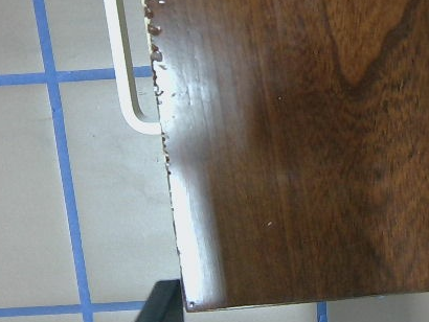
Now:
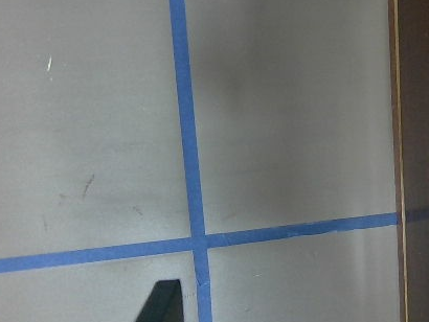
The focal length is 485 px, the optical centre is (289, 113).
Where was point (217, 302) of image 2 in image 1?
[68, 127]
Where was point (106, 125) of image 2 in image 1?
out of view
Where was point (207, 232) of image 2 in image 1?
[57, 69]
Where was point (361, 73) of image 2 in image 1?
out of view
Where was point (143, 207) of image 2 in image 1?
[7, 46]
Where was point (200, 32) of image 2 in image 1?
out of view
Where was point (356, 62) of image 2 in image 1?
out of view
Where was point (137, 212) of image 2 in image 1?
[3, 50]
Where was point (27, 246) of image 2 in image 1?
out of view
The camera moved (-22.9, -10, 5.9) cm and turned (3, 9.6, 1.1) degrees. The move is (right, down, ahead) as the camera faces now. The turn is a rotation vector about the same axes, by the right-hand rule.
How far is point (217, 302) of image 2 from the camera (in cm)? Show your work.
Same point in image 1: (68, 127)
Lens distortion: small
Without the rotation = (68, 127) rotated by (-3, -9.6, -1.1) degrees = (-40, 161)
Disparity in x = -40 - 217 = -257 px
Pixels from centre = -40 - 289 = -329 px
Depth = (focal length * move right - pixels from centre * move ahead) / disparity = (485 * (-22.9) - (-329) * 5.9) / (-257) = (-11106.5 - (-1941.1)) / (-257) = -9165.4 / (-257) = 35.7 cm
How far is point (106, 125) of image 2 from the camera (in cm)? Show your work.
Same point in image 1: out of view, so can't triangulate
Estimated depth: about 32.7 cm
